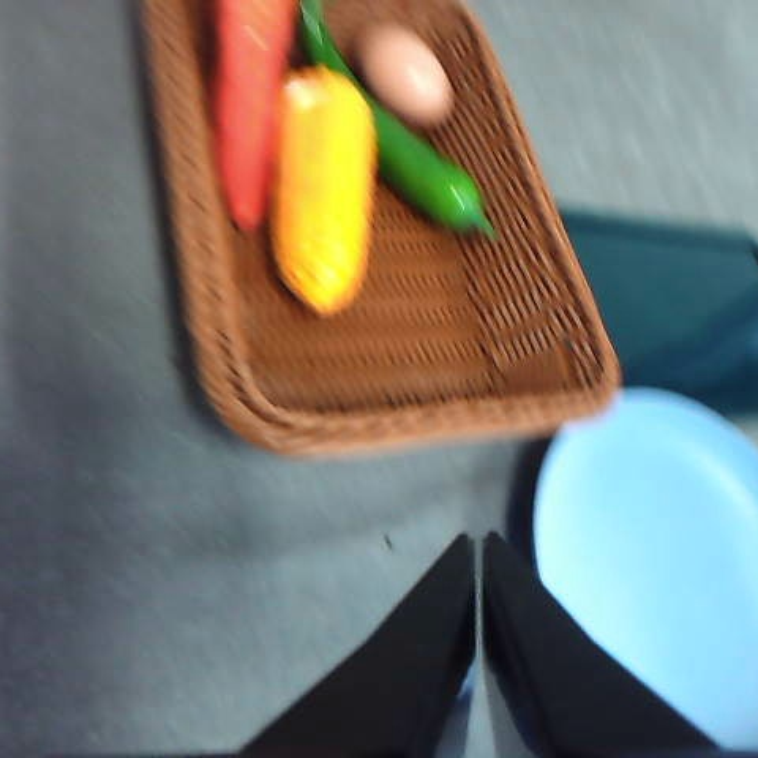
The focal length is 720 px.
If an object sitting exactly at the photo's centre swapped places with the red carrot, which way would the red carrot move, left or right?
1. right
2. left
1
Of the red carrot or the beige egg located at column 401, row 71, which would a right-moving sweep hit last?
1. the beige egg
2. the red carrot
1
